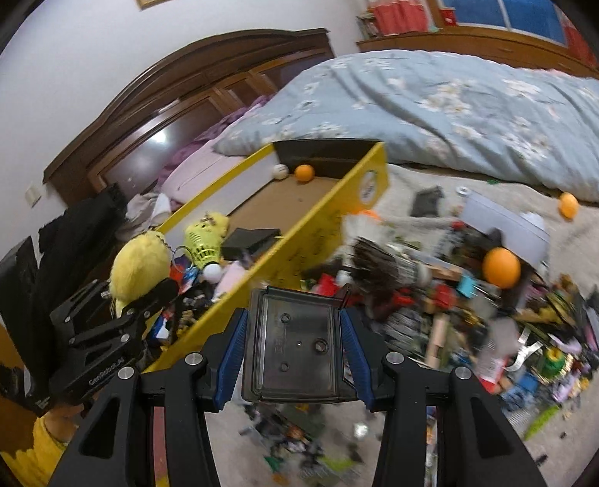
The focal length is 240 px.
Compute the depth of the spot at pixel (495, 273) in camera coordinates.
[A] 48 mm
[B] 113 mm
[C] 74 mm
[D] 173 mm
D
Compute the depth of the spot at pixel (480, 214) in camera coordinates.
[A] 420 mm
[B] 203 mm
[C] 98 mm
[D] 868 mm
B
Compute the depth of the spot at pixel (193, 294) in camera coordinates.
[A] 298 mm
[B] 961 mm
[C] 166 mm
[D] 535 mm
A
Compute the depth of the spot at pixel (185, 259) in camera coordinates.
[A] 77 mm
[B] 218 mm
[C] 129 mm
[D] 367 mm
D
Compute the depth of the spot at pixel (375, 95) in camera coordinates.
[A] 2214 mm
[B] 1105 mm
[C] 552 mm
C
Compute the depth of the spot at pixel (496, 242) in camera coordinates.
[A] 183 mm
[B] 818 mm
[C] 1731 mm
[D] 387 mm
A
